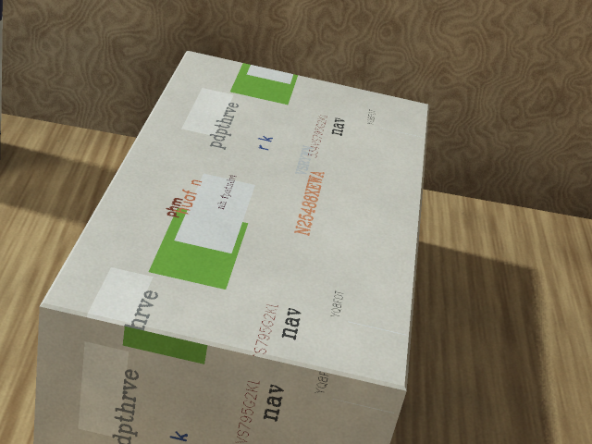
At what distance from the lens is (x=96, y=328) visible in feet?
0.899

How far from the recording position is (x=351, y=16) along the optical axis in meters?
0.508

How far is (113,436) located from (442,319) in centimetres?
15.4

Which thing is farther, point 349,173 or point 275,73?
point 275,73

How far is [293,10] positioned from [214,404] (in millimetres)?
273

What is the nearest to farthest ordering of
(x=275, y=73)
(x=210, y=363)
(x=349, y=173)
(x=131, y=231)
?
(x=210, y=363) < (x=131, y=231) < (x=349, y=173) < (x=275, y=73)

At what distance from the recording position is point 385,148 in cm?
37.3

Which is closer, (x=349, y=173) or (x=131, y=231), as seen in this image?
(x=131, y=231)

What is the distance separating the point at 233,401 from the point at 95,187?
180 millimetres

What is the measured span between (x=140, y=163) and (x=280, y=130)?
0.058 meters

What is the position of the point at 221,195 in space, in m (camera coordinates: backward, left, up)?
(-0.330, 0.024, 0.008)

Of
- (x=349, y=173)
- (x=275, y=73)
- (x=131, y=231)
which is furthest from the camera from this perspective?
(x=275, y=73)

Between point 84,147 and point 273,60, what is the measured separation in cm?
11.4

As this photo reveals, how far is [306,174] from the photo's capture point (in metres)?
0.349

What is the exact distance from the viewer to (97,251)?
0.295 m

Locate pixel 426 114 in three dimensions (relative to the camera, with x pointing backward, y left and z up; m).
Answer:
(-0.401, -0.051, 0.042)

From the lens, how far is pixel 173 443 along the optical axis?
29.3 cm

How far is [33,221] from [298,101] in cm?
11.5

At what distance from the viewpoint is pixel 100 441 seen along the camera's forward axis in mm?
297

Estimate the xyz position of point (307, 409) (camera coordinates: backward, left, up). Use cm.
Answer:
(-27.9, -0.3, -5.0)

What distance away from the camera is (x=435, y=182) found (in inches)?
21.94

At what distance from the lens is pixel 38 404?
29.3 centimetres

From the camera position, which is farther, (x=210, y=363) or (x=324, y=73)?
(x=324, y=73)
